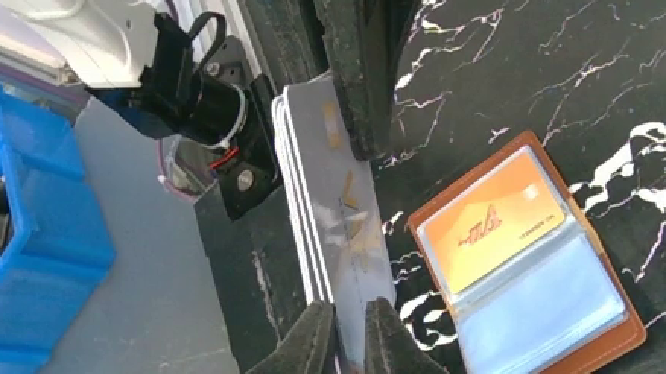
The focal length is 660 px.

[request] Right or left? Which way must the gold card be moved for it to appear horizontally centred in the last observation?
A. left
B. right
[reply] A. left
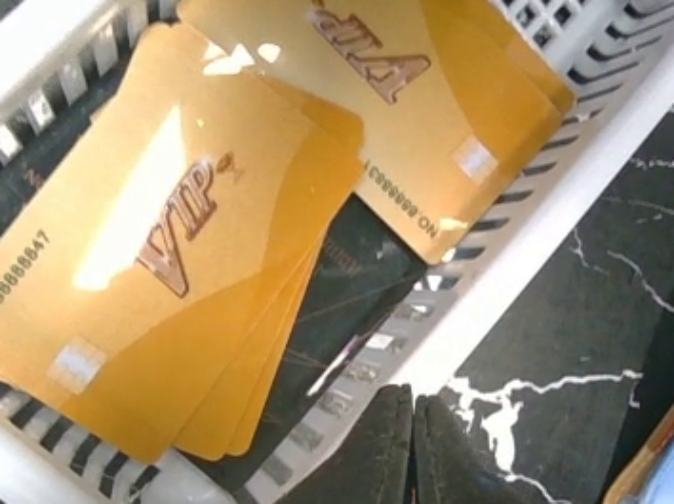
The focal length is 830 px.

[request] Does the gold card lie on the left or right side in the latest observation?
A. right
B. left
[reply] B. left
